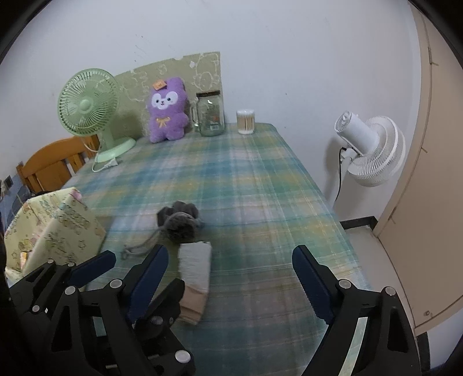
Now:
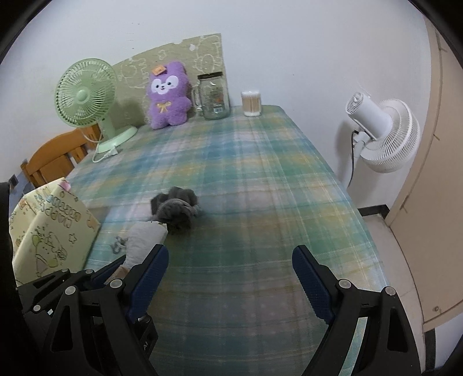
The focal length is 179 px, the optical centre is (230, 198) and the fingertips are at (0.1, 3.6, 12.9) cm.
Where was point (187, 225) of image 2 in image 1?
[191, 235]
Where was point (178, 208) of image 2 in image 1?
[184, 220]
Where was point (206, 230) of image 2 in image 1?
[207, 239]
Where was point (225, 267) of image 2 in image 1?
[225, 271]
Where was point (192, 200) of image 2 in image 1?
[194, 213]
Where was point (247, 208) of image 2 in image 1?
[243, 221]
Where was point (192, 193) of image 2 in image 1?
[194, 207]
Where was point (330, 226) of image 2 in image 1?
[314, 237]
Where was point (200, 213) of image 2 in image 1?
[202, 224]
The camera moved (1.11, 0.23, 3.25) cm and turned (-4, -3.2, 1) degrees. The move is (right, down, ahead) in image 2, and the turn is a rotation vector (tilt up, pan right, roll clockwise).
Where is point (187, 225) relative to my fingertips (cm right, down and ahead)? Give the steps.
In image 1: (191, 235)
Lens distortion: small
Without the rotation = (191, 235) rotated by (4, 3.2, -1) degrees = (202, 222)
Parallax in x = 202 - 187 = 15 px
Pixels from centre = 202 - 230 = -28 px
Depth = (focal length * move right - pixels from centre * move ahead) / parallax = (179 * 1.11 - (-28) * 3.25) / 15 = (198.69 - (-91)) / 15 = 289.69 / 15 = 19.3 cm
Right of the camera = (x - centre x) * depth / focal length = (187 - 230) * 19.3 / 179 = -4.6 cm
Down from the camera = (y - centre y) * depth / focal length = (225 - 198) * 19.3 / 179 = 2.9 cm
Offset = (right, down, depth) - fingertips = (-4.6, 2.9, 19.3) - (0.1, 3.6, 12.9) = (-4.7, -0.7, 6.4) cm
Between the fingers? no
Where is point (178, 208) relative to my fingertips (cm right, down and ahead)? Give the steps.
In image 1: (184, 220)
Lens distortion: small
Without the rotation = (184, 220) rotated by (4, 3.2, -1) degrees = (195, 208)
Parallax in x = 195 - 178 = 17 px
Pixels from centre = 195 - 230 = -35 px
Depth = (focal length * move right - pixels from centre * move ahead) / parallax = (179 * 1.11 - (-35) * 3.25) / 17 = (198.69 - (-113.75)) / 17 = 312.44 / 17 = 18.4 cm
Right of the camera: about -5.5 cm
Down from the camera: about 1.0 cm
Offset = (right, down, depth) - fingertips = (-5.5, 1.0, 18.4) - (0.1, 3.6, 12.9) = (-5.6, -2.6, 5.5) cm
Between the fingers? no
